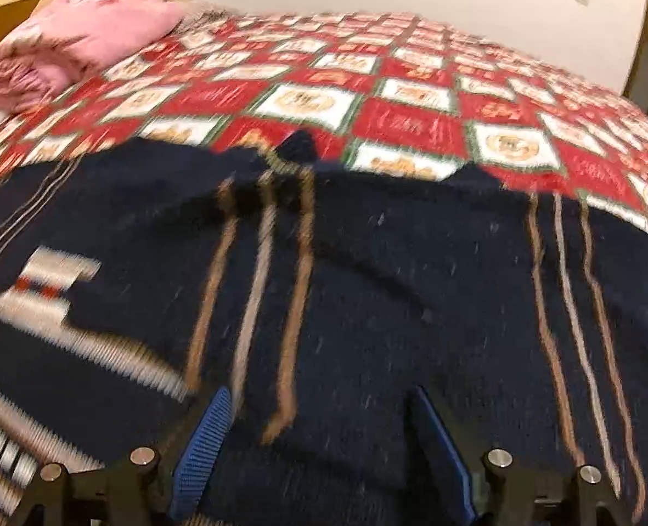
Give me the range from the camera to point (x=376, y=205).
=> 15.0 cm.
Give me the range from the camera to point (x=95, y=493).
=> 5.3 cm.
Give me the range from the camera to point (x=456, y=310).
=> 13.4 cm.
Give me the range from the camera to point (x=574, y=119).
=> 34.1 cm.
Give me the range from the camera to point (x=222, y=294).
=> 13.6 cm.
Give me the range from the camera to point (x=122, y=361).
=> 11.4 cm.
